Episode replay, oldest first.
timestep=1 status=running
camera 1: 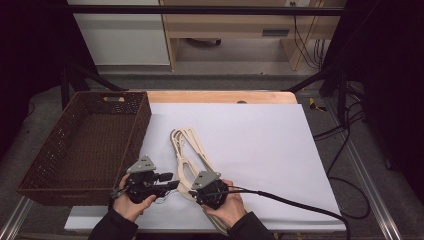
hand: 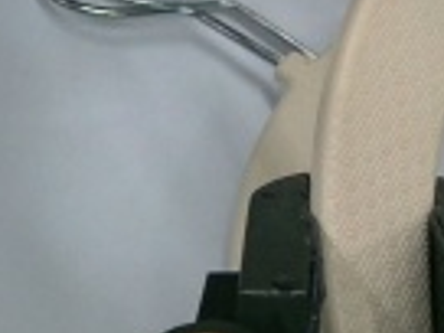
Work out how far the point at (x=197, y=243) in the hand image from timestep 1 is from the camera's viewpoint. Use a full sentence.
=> From the lens, the point at (x=197, y=243) in the hand image from timestep 1 is about 144 mm away.
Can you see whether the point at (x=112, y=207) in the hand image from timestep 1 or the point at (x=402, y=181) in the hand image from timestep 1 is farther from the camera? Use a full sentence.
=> Between the point at (x=112, y=207) in the hand image from timestep 1 and the point at (x=402, y=181) in the hand image from timestep 1, the object deeper in the scene is the point at (x=112, y=207) in the hand image from timestep 1.
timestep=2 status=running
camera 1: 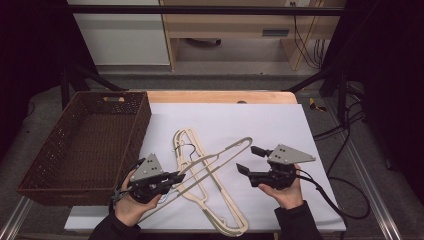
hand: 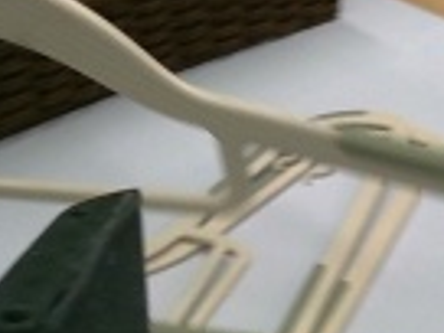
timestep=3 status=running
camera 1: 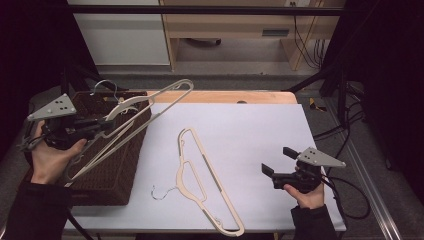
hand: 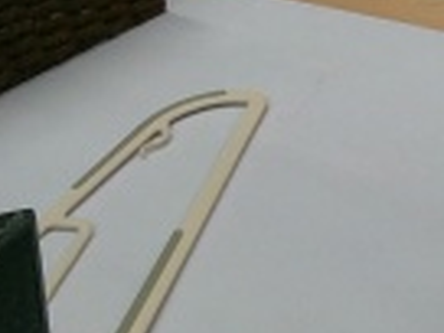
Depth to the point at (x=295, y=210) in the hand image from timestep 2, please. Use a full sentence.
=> The scene depth at the point at (x=295, y=210) in the hand image from timestep 2 is 370 mm.
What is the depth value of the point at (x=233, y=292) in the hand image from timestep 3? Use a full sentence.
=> The estimated depth of the point at (x=233, y=292) in the hand image from timestep 3 from the camera is 320 mm.
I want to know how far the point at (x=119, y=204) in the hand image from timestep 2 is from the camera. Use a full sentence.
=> The distance from the camera to the point at (x=119, y=204) in the hand image from timestep 2 is 98 mm.
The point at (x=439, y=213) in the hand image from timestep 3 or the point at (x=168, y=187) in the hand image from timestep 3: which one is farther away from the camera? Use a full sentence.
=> Of the point at (x=439, y=213) in the hand image from timestep 3 and the point at (x=168, y=187) in the hand image from timestep 3, the more distant from the viewpoint is the point at (x=168, y=187) in the hand image from timestep 3.
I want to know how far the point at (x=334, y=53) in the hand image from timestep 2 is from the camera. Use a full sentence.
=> The depth of the point at (x=334, y=53) in the hand image from timestep 2 is 505 mm.
